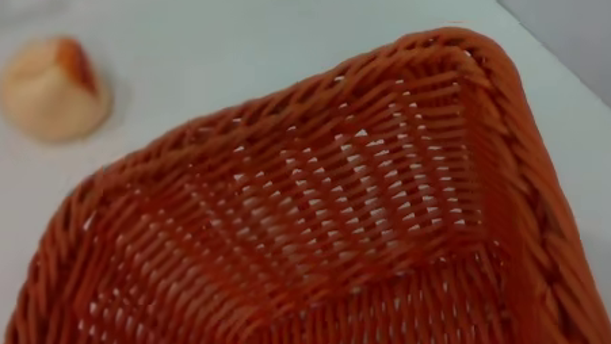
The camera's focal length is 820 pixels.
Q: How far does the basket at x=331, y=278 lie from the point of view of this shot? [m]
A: 0.360
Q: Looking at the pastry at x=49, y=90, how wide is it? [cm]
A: 5.2
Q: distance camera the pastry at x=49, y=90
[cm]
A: 42.7
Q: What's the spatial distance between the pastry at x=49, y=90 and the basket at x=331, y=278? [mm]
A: 184
